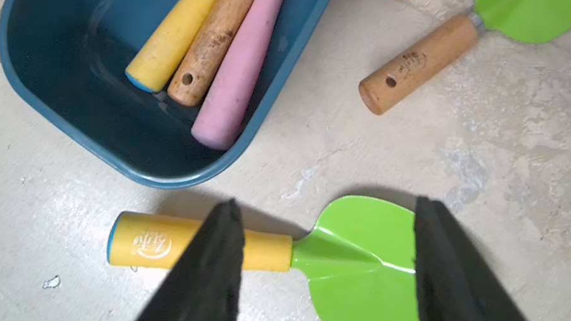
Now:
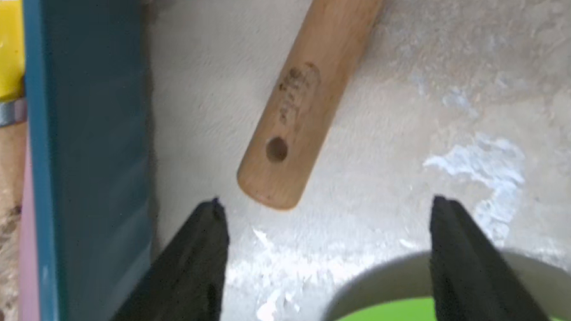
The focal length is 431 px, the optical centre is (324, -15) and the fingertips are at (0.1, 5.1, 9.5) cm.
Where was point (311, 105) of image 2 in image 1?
[416, 73]
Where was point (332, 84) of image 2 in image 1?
[429, 71]
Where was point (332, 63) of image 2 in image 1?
[433, 62]
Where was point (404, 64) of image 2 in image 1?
[453, 93]
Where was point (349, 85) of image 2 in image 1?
[426, 82]
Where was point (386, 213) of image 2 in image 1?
[403, 161]
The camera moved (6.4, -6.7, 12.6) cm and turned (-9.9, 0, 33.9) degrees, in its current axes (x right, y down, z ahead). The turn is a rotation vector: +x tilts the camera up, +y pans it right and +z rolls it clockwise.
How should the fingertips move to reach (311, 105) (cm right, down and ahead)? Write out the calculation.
In image 1: (416, 73)
Lens distortion: small
Without the rotation = (416, 73) rotated by (9.9, 0, -33.9) degrees = (427, -64)
Shift in y = -64 - 105 = -169 px
Pixels from centre = -64 - (-15) = -49 px
Depth = (focal length · move down - pixels from centre · move ahead) / shift = (431 · (-6.7) - (-49) · 12.6) / (-169) = (-2887.7 - (-617.4)) / (-169) = -2270.3 / (-169) = 13.4 cm
Right of the camera ≈ -0.4 cm
Down from the camera ≈ 3.5 cm
From the fingertips = (right, down, depth) - fingertips = (-0.4, 3.5, 13.4) - (0.1, 5.1, 9.5) = (-0.5, -1.6, 3.9) cm
Is that point where the fingertips would close? no
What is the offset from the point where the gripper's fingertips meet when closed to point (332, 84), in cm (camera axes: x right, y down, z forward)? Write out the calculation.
In image 1: (429, 71)
Lens distortion: small
Without the rotation = (429, 71) rotated by (9.9, 0, -33.9) degrees = (437, -73)
Shift in y = -73 - 84 = -157 px
Pixels from centre = -73 - (-15) = -58 px
Depth = (focal length · move down - pixels from centre · move ahead) / shift = (431 · (-6.7) - (-58) · 12.6) / (-157) = (-2887.7 - (-730.8)) / (-157) = -2156.9 / (-157) = 13.7 cm
Right of the camera ≈ 0.2 cm
Down from the camera ≈ 3.0 cm
From the fingertips = (right, down, depth) - fingertips = (0.2, 3.0, 13.7) - (0.1, 5.1, 9.5) = (0.1, -2.1, 4.2) cm
Is that point where the fingertips would close? no
